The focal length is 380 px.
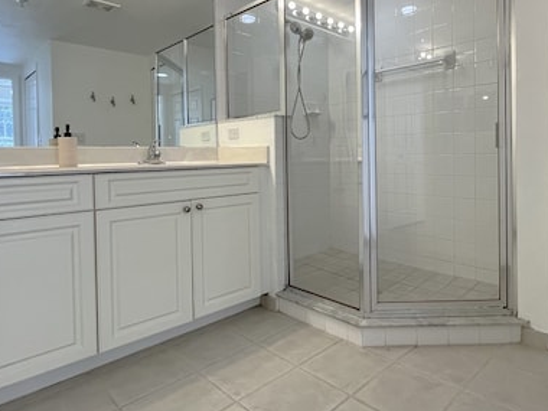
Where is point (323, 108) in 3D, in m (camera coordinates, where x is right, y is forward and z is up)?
(0.34, 2.41, 0.65)

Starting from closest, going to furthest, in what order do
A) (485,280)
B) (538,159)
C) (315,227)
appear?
(538,159) < (485,280) < (315,227)

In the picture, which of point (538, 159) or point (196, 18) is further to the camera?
point (196, 18)

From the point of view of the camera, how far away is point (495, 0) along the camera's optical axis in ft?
5.42

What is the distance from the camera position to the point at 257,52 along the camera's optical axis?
2.53 meters

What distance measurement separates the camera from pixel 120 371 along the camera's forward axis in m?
1.85

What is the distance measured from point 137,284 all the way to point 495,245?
184cm

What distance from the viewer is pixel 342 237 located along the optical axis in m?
2.31

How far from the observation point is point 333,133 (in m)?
2.38

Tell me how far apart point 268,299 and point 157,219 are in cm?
88

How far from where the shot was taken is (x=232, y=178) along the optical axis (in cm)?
216

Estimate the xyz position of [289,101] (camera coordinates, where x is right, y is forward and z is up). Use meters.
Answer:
(0.11, 2.36, 0.67)

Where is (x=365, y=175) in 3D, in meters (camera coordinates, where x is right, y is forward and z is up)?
(0.48, 1.87, 0.16)

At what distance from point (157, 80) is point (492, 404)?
2.31 meters

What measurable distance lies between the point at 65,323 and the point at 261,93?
1.63 meters

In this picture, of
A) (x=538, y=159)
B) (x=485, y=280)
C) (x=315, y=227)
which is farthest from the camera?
(x=315, y=227)

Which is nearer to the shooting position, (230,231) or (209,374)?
(209,374)

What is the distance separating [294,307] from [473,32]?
200 cm

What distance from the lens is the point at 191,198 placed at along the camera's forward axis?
78.3 inches

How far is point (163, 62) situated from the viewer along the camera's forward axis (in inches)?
92.9

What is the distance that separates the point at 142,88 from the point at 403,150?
1.69m

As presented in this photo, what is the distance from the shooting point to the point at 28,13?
197 centimetres

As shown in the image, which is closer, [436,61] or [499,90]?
[499,90]
